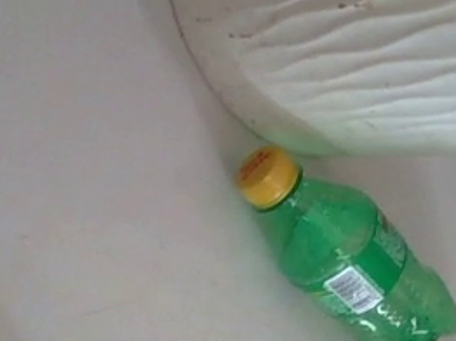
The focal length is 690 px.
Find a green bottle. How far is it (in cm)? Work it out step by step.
Position in the image: (336, 247)
Endpoints: (308, 292), (383, 217)
Apparent span = sqrt((383 - 308)^2 + (292 - 217)^2) = 106 px
Actual span ≈ 5.5 cm
Depth = focal length * actual span / apparent span = 690 * 5.5 / 106 = 35.8 cm
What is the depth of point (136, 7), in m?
0.347
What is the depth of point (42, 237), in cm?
30.2
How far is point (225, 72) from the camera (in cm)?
35.2
